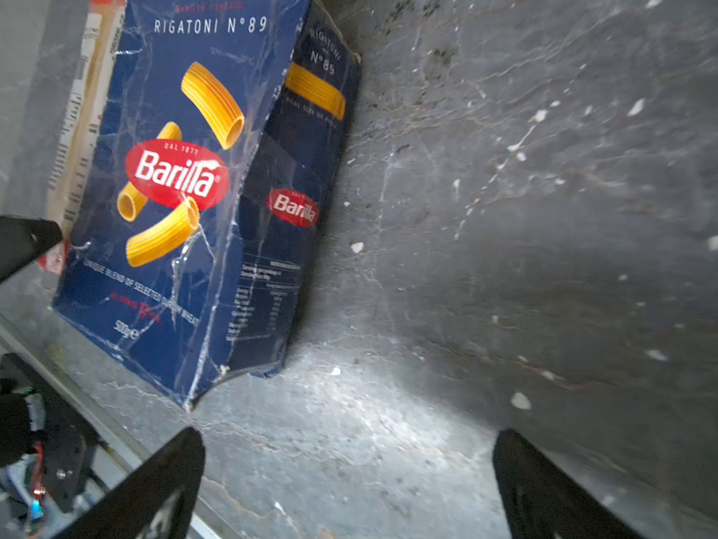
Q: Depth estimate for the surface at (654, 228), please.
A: roughly 13.2cm
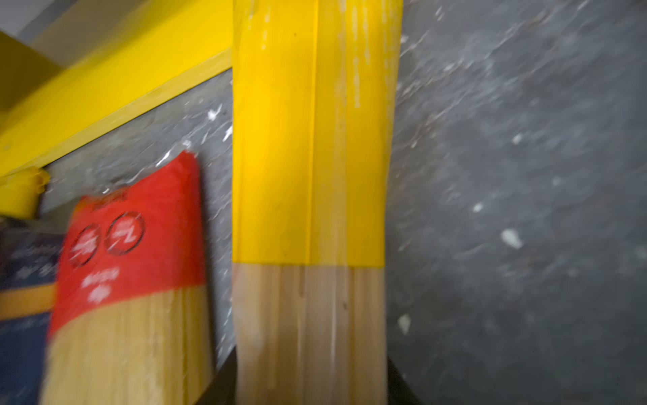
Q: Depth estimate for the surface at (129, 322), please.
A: roughly 10.9cm
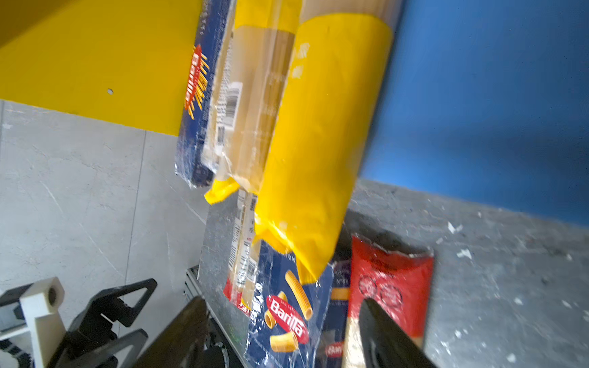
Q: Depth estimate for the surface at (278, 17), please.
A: roughly 18.4cm
